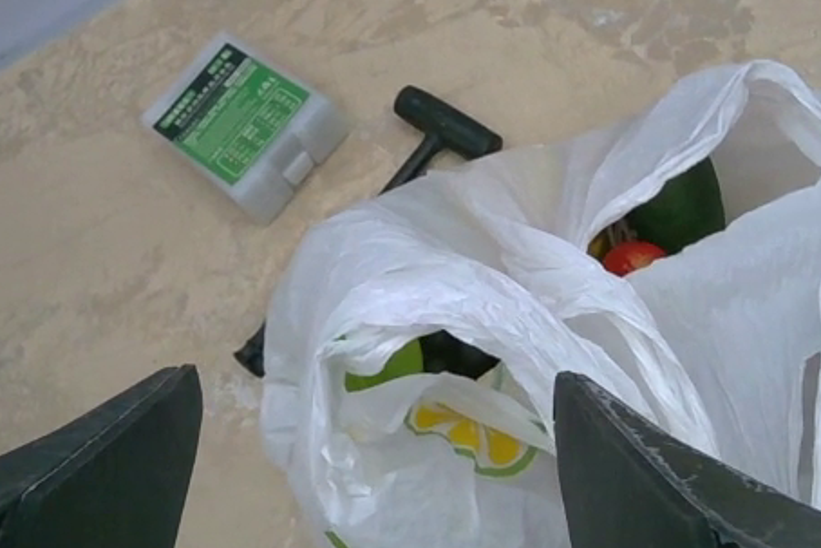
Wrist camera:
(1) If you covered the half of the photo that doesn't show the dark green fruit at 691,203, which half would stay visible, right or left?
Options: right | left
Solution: right
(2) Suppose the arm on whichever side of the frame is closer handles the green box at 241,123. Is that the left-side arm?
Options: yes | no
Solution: yes
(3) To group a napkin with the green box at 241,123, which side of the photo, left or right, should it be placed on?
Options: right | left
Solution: left
